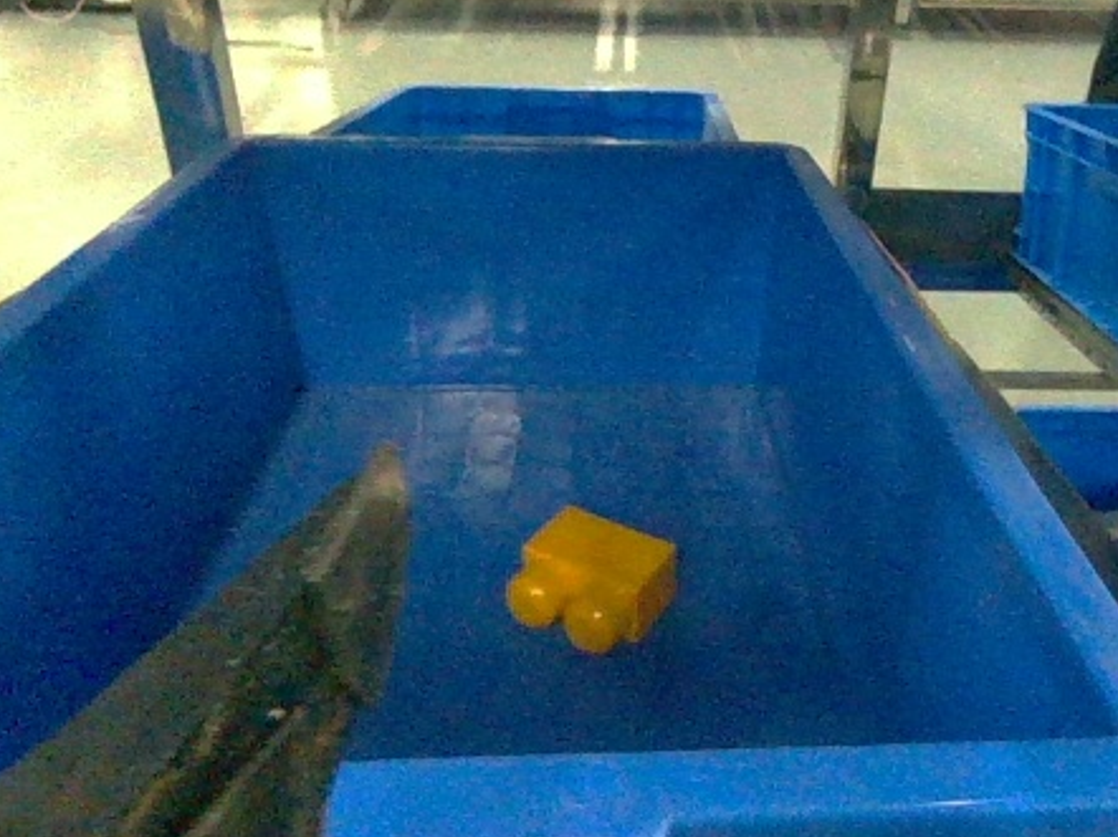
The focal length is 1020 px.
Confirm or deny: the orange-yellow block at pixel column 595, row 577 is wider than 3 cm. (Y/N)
Y

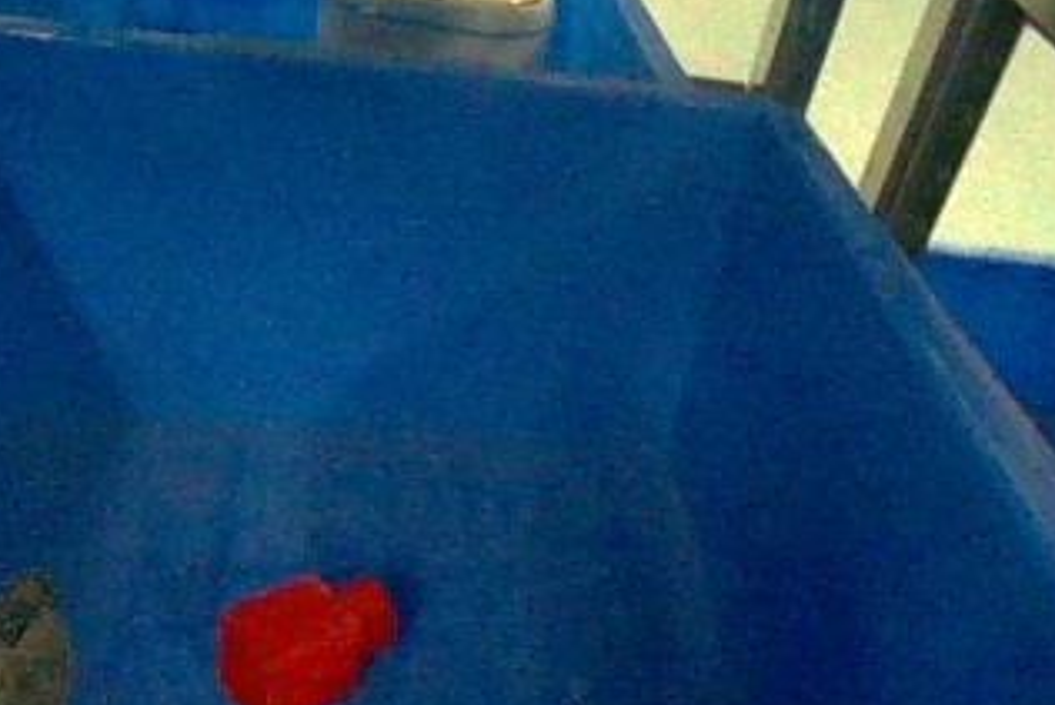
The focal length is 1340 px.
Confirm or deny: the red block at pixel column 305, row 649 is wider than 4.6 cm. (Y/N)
Y

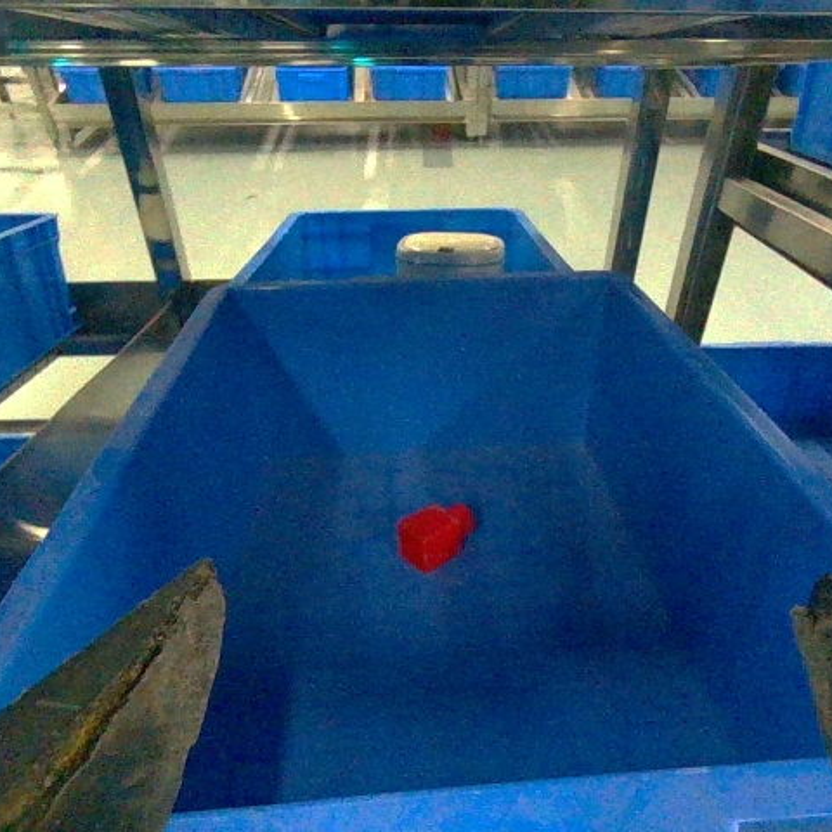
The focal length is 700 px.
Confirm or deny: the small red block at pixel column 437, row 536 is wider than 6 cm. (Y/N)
N

